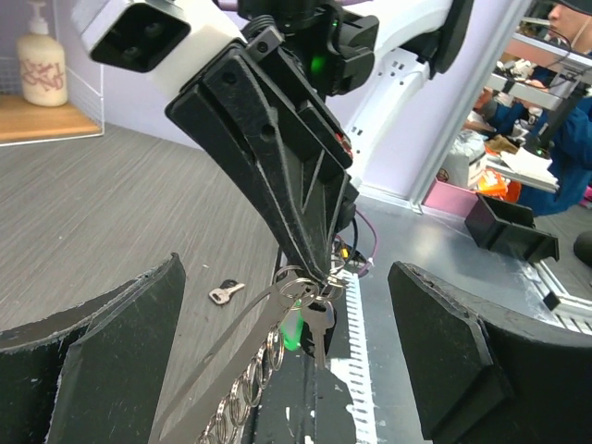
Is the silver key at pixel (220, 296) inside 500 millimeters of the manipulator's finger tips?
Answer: Yes.
